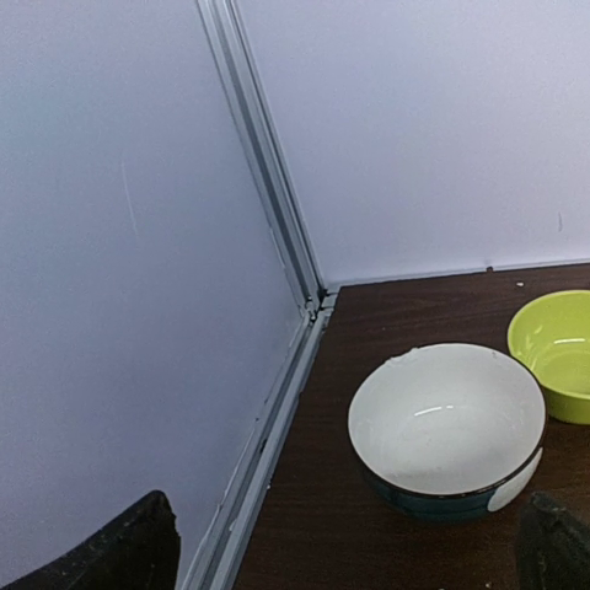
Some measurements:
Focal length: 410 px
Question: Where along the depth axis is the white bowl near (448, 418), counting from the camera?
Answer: Approx. 262 millimetres.

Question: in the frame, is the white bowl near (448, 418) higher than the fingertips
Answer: Yes.

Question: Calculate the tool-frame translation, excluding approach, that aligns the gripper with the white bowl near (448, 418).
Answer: Right by 68 millimetres, down by 88 millimetres.

